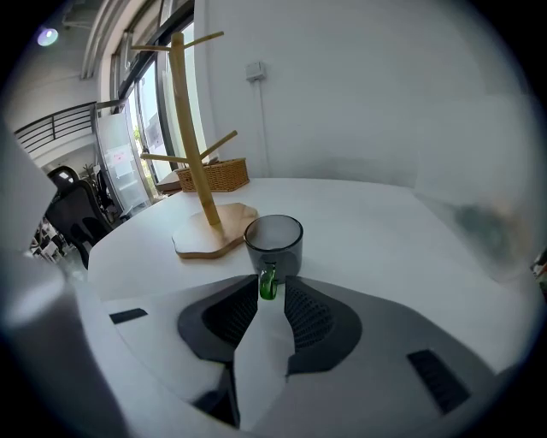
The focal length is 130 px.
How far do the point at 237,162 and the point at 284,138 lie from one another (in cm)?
27.8

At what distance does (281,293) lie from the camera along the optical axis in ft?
0.41

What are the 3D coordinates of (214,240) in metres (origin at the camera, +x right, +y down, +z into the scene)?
(-0.085, 0.040, 0.180)

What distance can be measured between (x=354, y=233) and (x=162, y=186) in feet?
2.94

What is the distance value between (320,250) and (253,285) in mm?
102

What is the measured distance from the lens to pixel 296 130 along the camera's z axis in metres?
0.50

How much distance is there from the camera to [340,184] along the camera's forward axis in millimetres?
366

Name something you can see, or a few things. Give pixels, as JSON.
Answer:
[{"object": "cup", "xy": [273, 245]}]

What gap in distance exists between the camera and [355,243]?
15.9 cm

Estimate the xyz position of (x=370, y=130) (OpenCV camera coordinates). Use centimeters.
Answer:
(40.0, -33.8, 39.1)

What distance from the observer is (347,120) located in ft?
1.34

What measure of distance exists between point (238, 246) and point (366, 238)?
188 mm

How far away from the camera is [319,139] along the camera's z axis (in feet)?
1.61

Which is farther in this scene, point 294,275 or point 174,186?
point 174,186

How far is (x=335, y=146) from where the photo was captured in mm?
479

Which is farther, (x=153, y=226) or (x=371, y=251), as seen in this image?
(x=153, y=226)

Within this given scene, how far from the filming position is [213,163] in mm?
434
